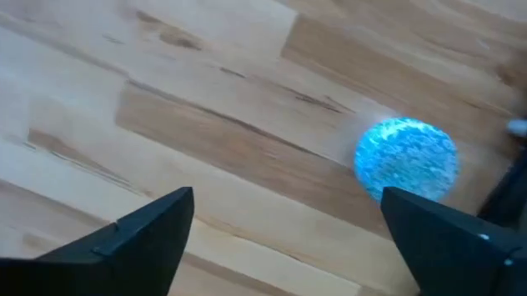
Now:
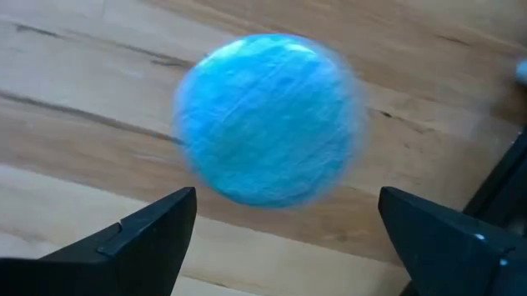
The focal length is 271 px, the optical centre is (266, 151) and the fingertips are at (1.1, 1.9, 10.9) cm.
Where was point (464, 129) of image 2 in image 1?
[480, 160]
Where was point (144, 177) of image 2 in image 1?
[266, 168]
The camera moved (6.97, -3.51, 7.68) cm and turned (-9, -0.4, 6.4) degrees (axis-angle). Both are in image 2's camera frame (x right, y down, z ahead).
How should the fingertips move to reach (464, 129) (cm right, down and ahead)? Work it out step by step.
Same point in image 1: (480, 160)
Lens distortion: small
Without the rotation = (480, 160) rotated by (9, 0.4, -6.4) degrees = (483, 93)
Shift in y = 93 - 129 = -36 px
Pixels from centre = 93 - 151 = -58 px
Depth = (focal length * move down - pixels from centre * move ahead) / shift = (271 * (-3.51) - (-58) * 7.68) / (-36) = (-951.21 - (-445.44)) / (-36) = -505.77 / (-36) = 14.0 cm
Right of the camera = (x - centre x) * depth / focal length = (464 - 266) * 14.0 / 271 = 10.2 cm
Down from the camera = (y - centre y) * depth / focal length = (129 - 151) * 14.0 / 271 = -1.1 cm
Offset = (right, down, depth) - fingertips = (10.2, -1.1, 14.0) - (1.1, 1.9, 10.9) = (9.1, -3.0, 3.1) cm
Between the fingers? no
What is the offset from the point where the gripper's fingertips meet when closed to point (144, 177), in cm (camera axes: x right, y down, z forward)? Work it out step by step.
Same point in image 1: (266, 168)
Lens distortion: small
Without the rotation = (266, 168) rotated by (9, 0.4, -6.4) degrees = (267, 125)
Shift in x = 267 - 144 = 123 px
Pixels from centre = 267 - 266 = 1 px
Depth = (focal length * move right - pixels from centre * move ahead) / shift = (271 * 6.97 - 1 * 7.68) / 123 = (1888.87 - 7.68) / 123 = 1881.19 / 123 = 15.3 cm
Right of the camera = (x - centre x) * depth / focal length = (144 - 266) * 15.3 / 271 = -6.9 cm
Down from the camera = (y - centre y) * depth / focal length = (177 - 151) * 15.3 / 271 = 1.5 cm
Offset = (right, down, depth) - fingertips = (-6.9, 1.5, 15.3) - (1.1, 1.9, 10.9) = (-8.0, -0.4, 4.4) cm
Between the fingers? no
